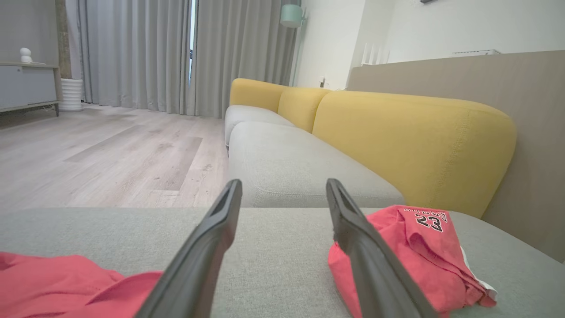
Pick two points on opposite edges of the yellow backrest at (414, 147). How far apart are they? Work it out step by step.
Physical size ≈ 110.2 cm
Endpoints: (313, 129), (507, 165)
Size in the image = √((507 - 313)² + (165 - 129)²) = 197 px
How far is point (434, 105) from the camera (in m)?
0.755
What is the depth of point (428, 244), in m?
0.253
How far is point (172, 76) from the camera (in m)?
3.052
